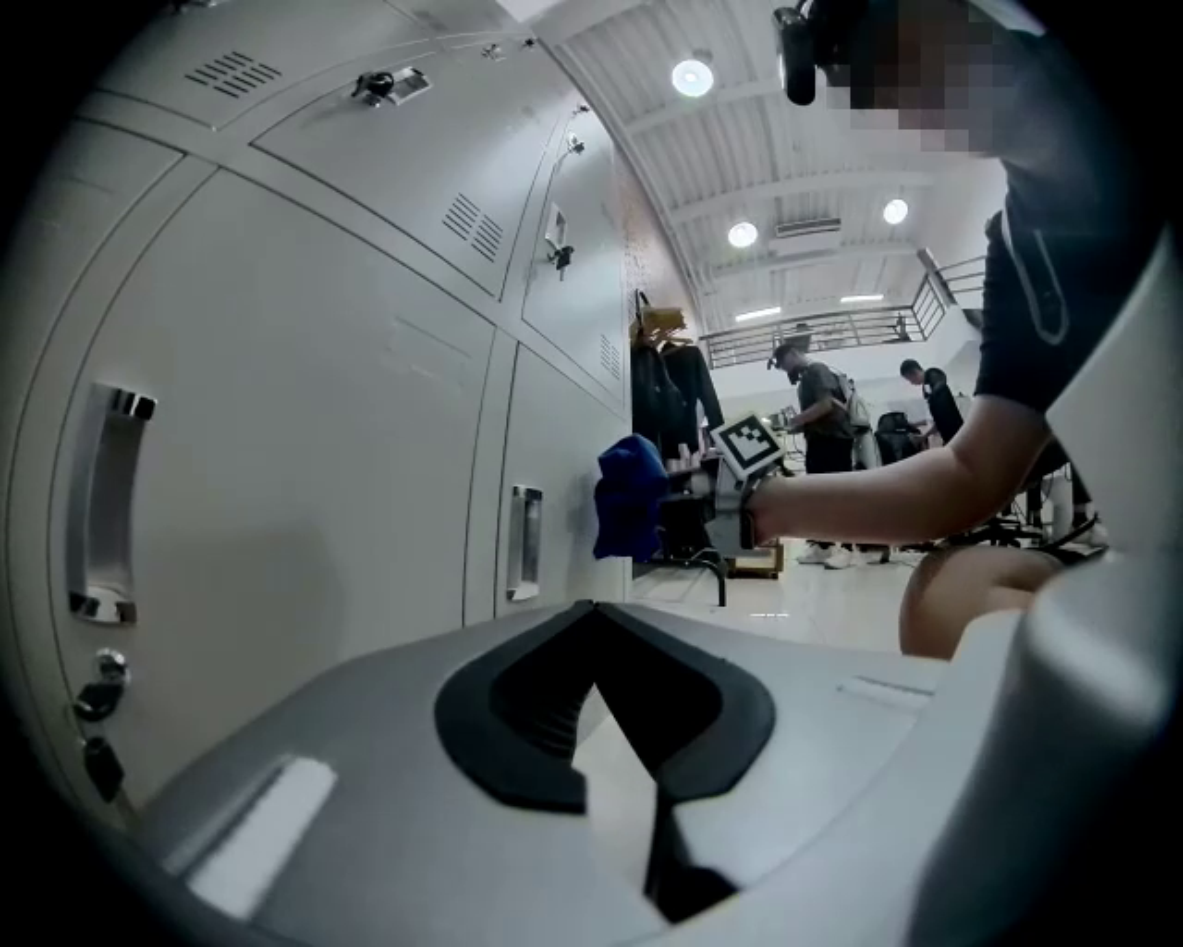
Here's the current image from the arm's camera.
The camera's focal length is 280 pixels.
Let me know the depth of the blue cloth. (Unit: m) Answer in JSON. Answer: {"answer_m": 0.309}
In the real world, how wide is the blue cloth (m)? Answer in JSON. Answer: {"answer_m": 0.075}
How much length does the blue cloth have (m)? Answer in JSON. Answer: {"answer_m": 0.145}
